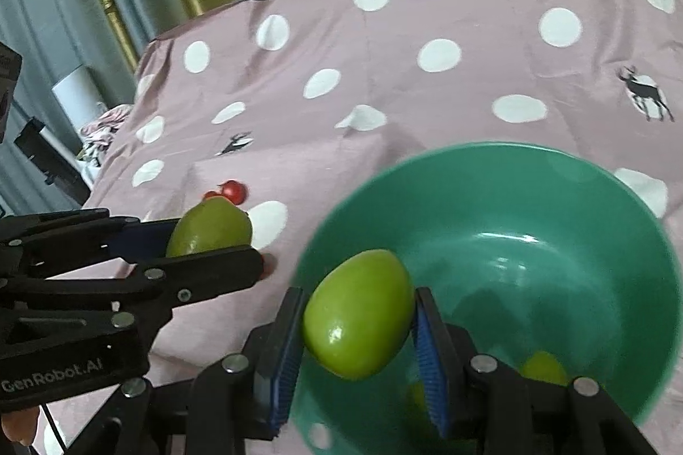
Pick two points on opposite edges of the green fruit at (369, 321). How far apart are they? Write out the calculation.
Real size ≈ 3.1 cm
Opposite edges: (325, 277), (398, 350)
Size in the image = sqrt((398 - 325)^2 + (350 - 277)^2) = 103 px
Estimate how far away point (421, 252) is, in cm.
25.3
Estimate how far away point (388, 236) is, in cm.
24.3
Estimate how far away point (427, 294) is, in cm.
10.9
